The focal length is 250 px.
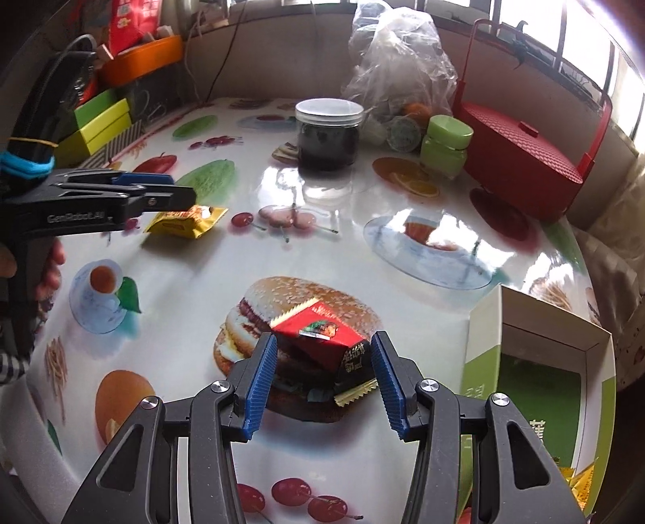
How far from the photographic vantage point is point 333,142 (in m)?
0.222

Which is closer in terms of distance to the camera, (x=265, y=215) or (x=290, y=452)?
(x=290, y=452)

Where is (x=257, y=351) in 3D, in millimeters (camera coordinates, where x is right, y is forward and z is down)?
(-27, 100, 33)

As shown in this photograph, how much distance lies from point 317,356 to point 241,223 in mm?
126

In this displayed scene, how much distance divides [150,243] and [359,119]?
229 millimetres

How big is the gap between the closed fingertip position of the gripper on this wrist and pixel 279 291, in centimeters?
4.7

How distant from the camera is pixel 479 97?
28.5 centimetres

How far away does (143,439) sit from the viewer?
4.4cm

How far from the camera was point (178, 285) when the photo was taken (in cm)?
15.8

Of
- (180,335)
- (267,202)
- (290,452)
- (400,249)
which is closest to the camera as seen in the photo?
(290,452)

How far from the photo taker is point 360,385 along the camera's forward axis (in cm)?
11.9

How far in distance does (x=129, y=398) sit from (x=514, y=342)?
25.8 cm

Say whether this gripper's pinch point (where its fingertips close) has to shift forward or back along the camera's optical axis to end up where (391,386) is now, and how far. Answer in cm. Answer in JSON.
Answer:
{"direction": "back", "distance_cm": 5.0}

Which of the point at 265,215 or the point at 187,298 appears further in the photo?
the point at 265,215

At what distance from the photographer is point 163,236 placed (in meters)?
0.185

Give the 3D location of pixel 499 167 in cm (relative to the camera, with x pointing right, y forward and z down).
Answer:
(20.5, 21.2, -12.4)

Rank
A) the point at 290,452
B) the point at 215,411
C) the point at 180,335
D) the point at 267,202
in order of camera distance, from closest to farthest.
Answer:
the point at 215,411 → the point at 290,452 → the point at 180,335 → the point at 267,202

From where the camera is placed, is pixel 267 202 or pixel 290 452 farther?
pixel 267 202

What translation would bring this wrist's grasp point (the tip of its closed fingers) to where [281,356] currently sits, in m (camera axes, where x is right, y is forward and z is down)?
(-0.024, 0.003, 0.010)

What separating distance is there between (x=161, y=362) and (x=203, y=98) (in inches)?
24.56

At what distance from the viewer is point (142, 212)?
0.122m

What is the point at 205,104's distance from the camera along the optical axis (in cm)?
42.2

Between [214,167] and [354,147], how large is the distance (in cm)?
15.8

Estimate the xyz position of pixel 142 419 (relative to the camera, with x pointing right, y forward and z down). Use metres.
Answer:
(-0.055, 0.051, 0.044)

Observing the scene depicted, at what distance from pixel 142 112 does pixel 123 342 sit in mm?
569

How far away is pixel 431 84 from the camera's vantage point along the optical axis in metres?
0.215

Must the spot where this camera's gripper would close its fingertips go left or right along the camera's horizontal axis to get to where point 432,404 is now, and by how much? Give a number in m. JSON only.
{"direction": "right", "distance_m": 0.034}
